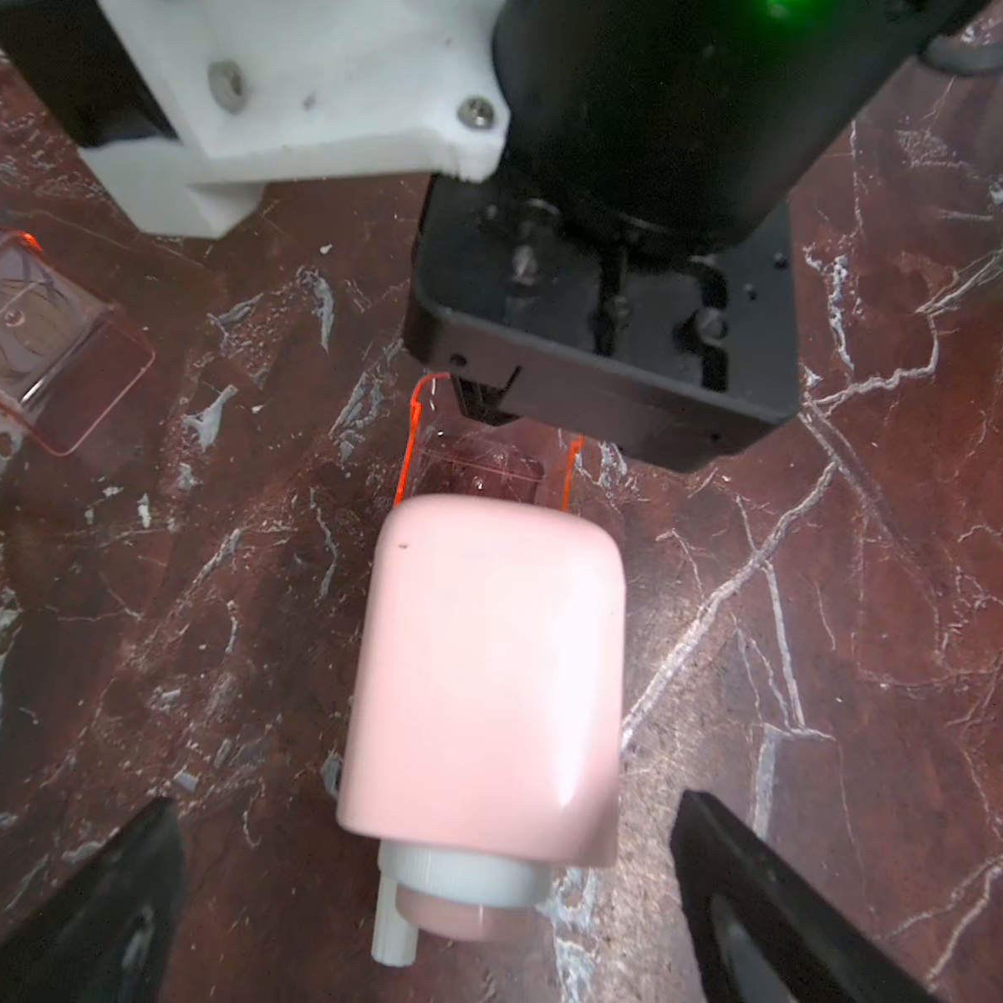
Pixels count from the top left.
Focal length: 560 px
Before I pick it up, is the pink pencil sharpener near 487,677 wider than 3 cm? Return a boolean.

true

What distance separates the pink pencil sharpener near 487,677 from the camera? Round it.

11 cm

